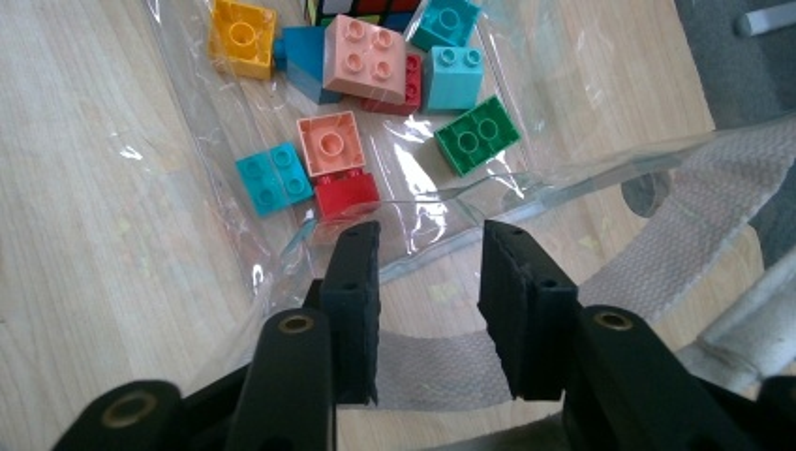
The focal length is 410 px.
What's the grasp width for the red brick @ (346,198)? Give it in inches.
1.3 in
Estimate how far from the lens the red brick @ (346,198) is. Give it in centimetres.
22.1 cm
